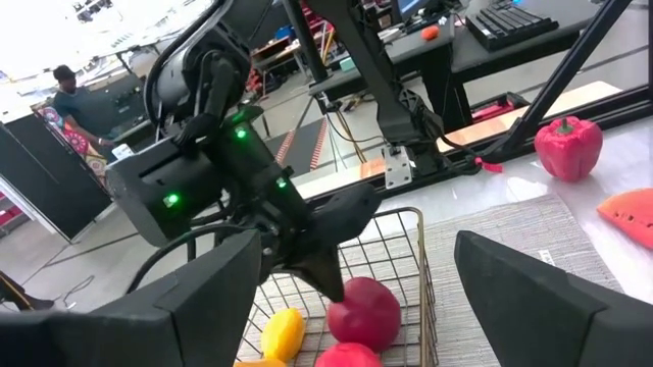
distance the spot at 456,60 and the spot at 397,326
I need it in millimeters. Estimated: 822 mm.
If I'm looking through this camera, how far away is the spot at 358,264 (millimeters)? Roughly 501 mm.
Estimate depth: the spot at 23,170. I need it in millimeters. About 4212 mm from the camera.
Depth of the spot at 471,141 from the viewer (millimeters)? It's 639 mm away.
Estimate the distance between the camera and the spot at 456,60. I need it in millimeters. 927 mm.
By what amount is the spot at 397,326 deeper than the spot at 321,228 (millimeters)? About 59 mm.
